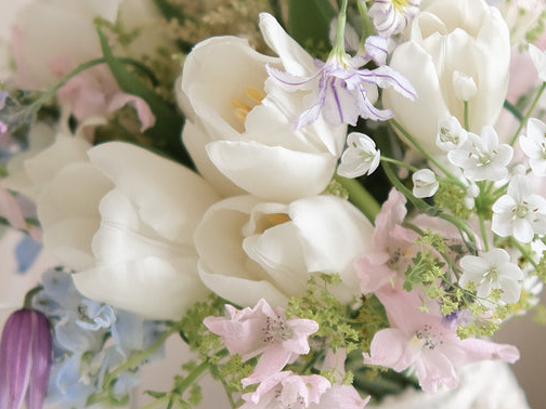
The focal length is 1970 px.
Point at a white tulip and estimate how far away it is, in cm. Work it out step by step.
Pixel: (127, 227)
Endpoints: (74, 163), (190, 306)
Apparent size = √((190 − 74)² + (306 − 163)²) = 184 px
Actual size ≈ 5.3 cm
Depth = focal length × actual size ÷ apparent size = 1970 × 5.3 ÷ 184 = 56.7 cm
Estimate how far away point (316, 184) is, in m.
0.547
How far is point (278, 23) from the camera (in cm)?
58.3
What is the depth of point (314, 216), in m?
0.539
